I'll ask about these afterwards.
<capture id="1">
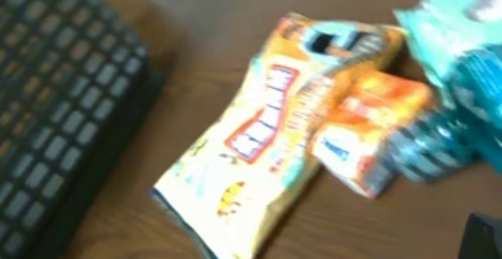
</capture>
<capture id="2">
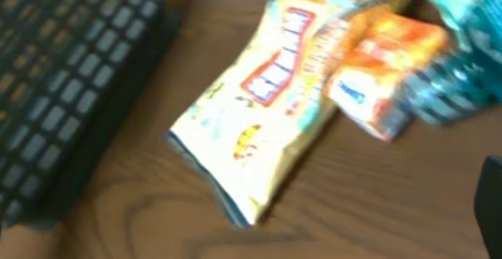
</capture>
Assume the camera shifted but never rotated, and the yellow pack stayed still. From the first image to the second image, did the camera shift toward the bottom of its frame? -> yes
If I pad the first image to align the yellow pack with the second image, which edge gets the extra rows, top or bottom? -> bottom
